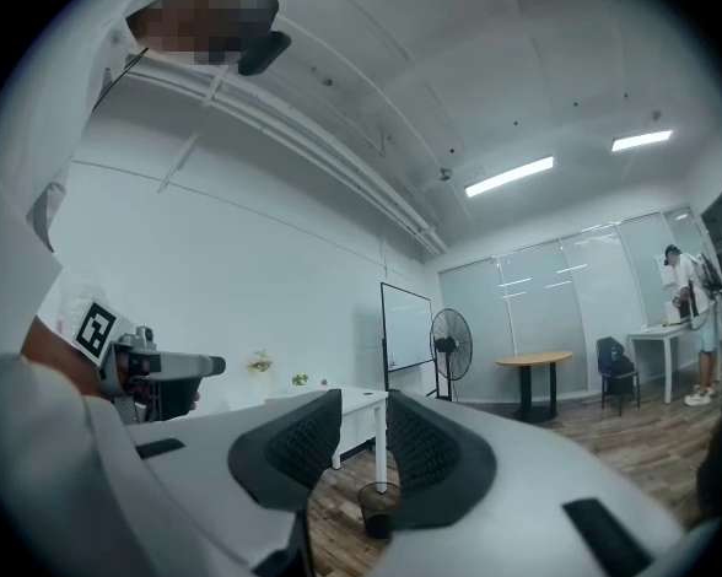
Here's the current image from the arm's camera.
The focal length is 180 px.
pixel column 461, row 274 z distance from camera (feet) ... 10.6
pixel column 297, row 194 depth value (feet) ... 5.9
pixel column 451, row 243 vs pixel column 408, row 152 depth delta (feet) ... 3.1
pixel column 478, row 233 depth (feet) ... 10.2
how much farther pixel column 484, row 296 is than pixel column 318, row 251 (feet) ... 3.4
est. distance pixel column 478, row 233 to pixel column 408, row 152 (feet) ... 6.3
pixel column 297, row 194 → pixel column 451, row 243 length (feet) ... 9.8
